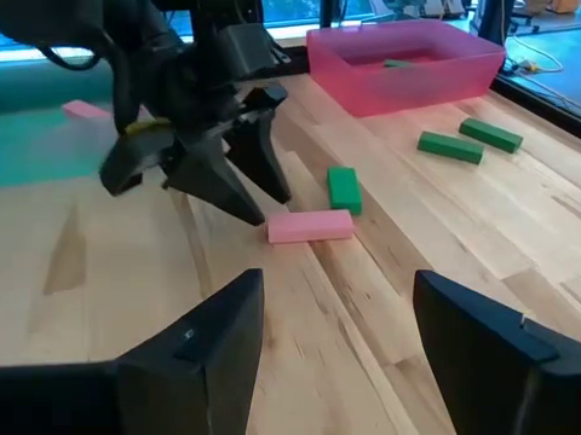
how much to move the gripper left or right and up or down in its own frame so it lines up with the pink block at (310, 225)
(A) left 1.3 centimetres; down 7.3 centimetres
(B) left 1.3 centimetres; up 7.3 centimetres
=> A
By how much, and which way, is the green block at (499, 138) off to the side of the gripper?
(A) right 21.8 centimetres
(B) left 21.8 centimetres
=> A
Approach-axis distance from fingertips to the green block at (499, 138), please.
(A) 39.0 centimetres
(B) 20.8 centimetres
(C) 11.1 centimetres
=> A
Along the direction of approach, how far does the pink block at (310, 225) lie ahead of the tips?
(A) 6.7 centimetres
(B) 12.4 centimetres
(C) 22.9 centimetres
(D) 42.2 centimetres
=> C
